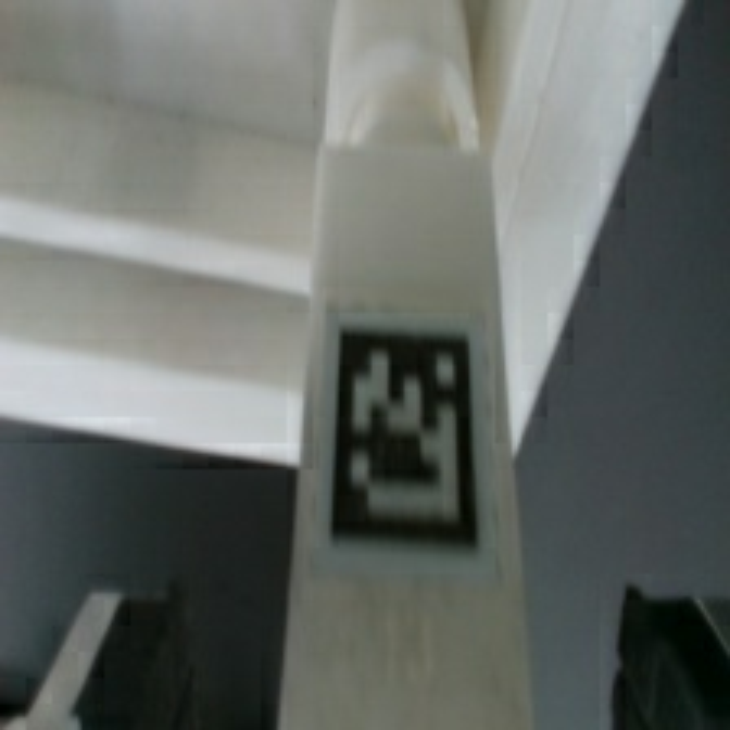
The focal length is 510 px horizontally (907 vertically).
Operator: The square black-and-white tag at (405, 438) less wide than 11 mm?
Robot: no
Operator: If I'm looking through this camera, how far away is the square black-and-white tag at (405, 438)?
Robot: about 0.077 m
